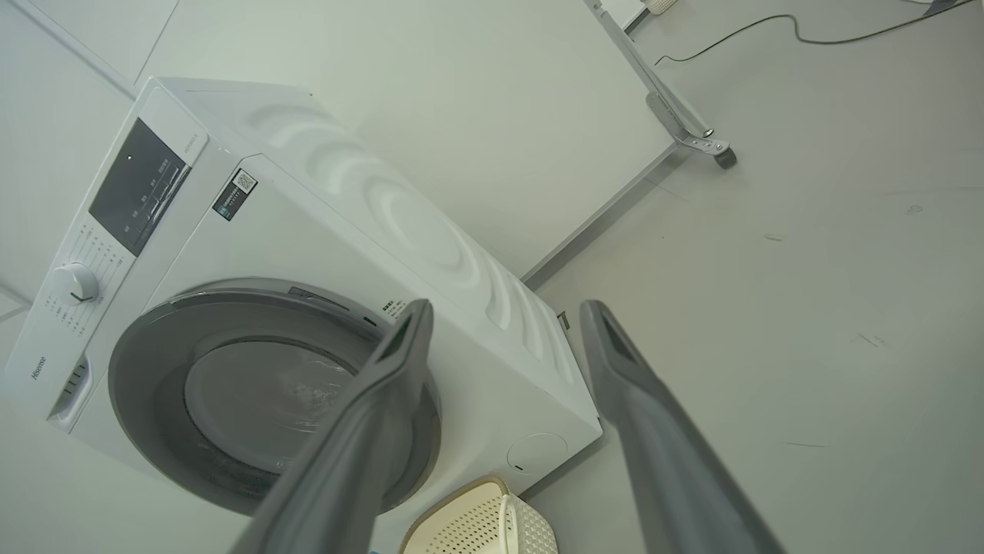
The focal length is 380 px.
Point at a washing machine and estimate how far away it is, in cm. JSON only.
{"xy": [250, 252], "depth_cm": 46.1}
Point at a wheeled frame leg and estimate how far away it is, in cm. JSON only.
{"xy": [674, 112], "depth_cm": 97.6}
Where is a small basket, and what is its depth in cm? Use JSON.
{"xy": [480, 522], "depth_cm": 69.9}
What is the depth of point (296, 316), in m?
0.476
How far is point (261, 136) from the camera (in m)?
0.481
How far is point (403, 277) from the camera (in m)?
0.506
